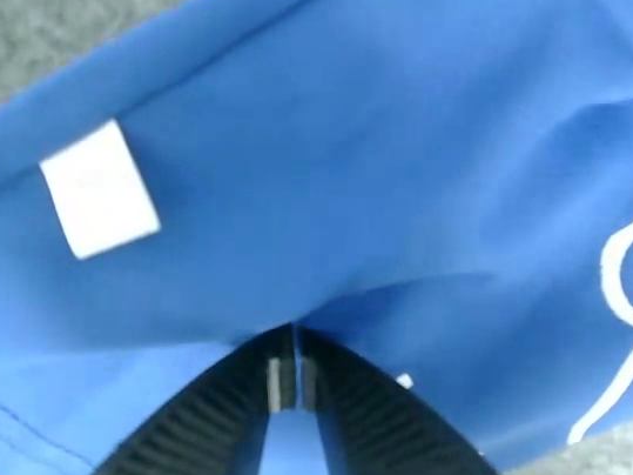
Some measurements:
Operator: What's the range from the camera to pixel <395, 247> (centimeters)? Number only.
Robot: 11.1
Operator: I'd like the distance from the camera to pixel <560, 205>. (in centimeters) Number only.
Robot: 10.8
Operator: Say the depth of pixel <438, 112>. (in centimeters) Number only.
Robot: 9.9
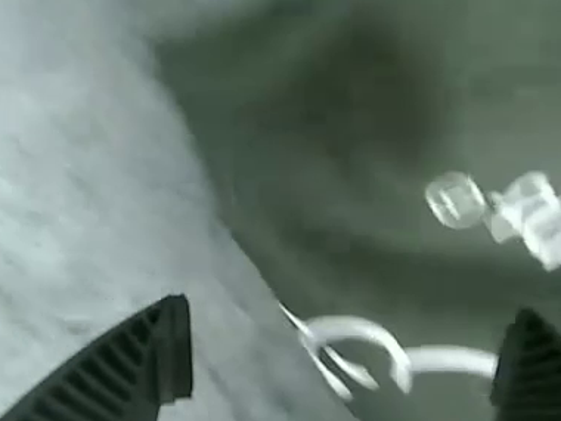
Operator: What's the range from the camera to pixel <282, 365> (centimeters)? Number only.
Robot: 20.1
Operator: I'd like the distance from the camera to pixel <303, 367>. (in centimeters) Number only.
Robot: 20.1
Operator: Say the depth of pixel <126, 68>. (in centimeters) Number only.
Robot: 18.1
